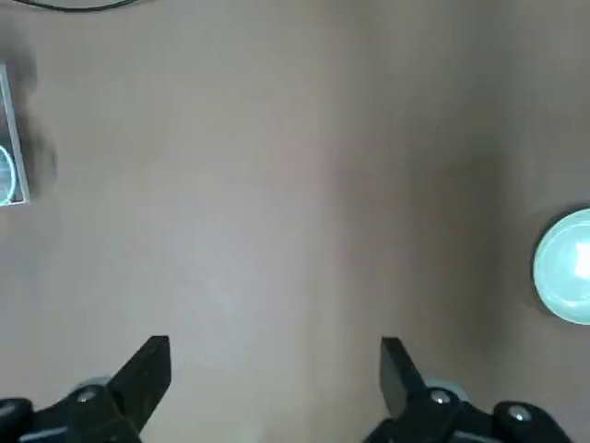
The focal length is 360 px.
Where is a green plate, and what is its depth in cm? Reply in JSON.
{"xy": [566, 269], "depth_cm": 60.6}
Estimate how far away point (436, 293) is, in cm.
61.9
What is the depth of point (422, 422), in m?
0.084
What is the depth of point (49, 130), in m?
0.593
